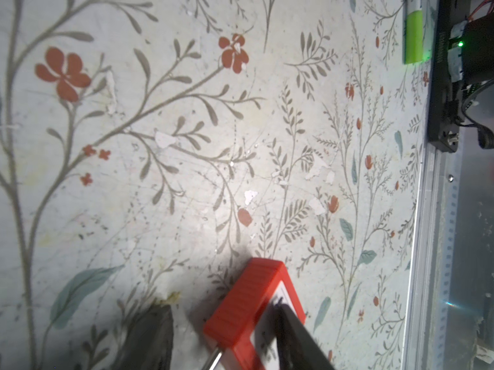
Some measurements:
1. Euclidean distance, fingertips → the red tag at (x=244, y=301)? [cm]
1.2cm
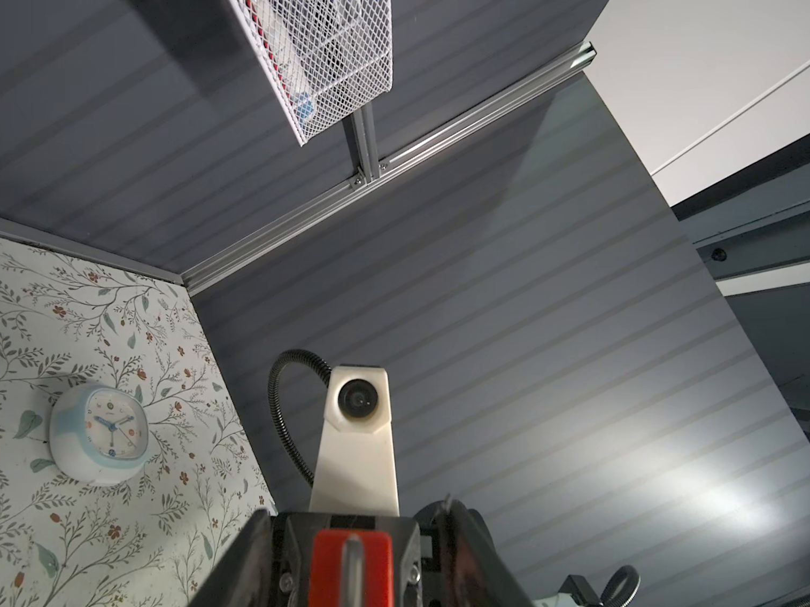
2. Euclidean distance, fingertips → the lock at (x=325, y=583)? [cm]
1.3cm
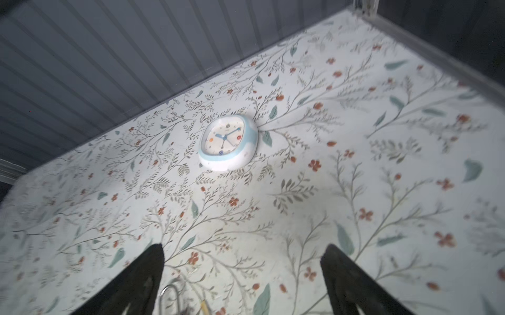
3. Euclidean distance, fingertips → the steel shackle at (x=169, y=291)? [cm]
21.4cm
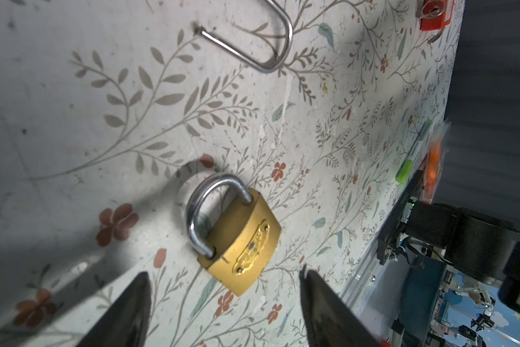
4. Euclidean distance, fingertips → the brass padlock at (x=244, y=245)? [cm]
3.2cm
